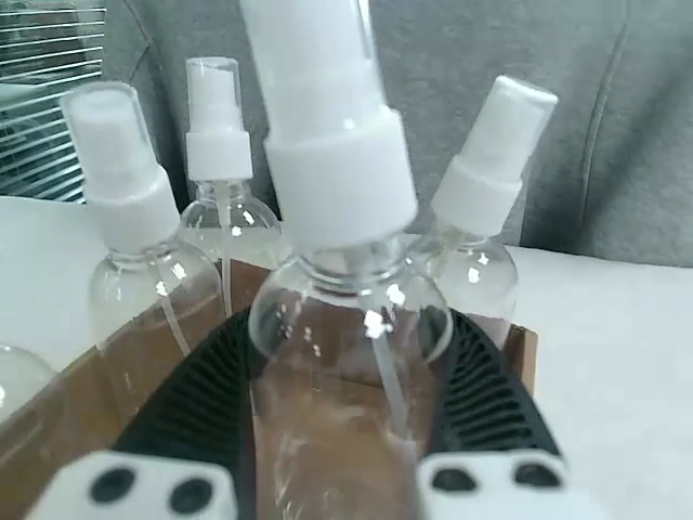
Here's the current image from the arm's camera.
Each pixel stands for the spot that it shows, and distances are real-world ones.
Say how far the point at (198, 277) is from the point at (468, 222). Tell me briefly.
My estimate is 8.7 centimetres.
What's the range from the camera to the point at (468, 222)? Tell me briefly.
The depth is 14.4 centimetres.
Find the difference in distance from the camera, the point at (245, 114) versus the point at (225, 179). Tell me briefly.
17.6 centimetres behind.
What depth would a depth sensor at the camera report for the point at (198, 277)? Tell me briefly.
Somewhere near 15.8 centimetres.
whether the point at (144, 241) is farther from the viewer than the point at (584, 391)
no
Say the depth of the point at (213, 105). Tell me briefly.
The depth is 16.7 centimetres.
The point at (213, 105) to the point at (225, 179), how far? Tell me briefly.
Roughly 2.6 centimetres.
